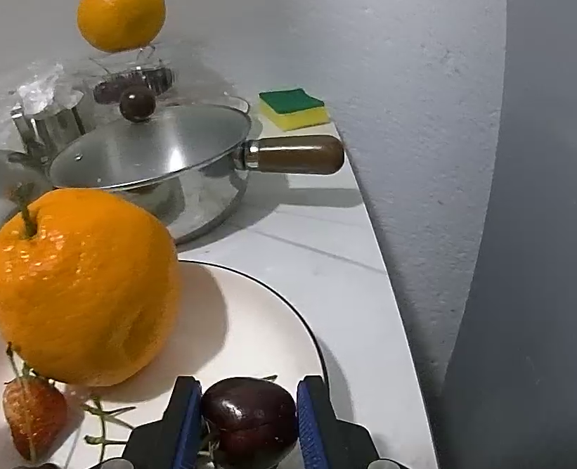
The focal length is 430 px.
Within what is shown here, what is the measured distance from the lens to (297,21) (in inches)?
20.49

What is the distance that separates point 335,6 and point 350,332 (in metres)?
0.448

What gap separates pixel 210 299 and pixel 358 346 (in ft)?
0.279

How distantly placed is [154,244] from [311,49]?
17.73 inches

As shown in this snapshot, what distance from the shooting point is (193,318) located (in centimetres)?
23.0

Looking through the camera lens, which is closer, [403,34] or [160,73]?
[160,73]

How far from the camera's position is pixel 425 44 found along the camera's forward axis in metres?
0.534

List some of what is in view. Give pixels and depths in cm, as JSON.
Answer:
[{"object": "big orange", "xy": [82, 285], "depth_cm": 15.1}, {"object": "dark cherry", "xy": [249, 422], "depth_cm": 10.5}, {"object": "white counter", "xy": [324, 235], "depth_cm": 31.4}]

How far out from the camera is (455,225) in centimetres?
69.2

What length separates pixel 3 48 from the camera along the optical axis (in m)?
0.503

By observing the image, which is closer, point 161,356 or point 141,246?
point 141,246

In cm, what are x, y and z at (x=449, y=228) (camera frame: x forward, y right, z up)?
(69.5, 27.1, 1.3)

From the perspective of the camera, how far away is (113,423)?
6.97 inches

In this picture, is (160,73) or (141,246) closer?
(141,246)

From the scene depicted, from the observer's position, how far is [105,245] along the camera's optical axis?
0.160 m

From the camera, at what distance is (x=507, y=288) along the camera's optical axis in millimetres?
404

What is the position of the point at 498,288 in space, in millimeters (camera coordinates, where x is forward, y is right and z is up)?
(423, 226, -53)

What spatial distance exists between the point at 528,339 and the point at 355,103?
0.381m
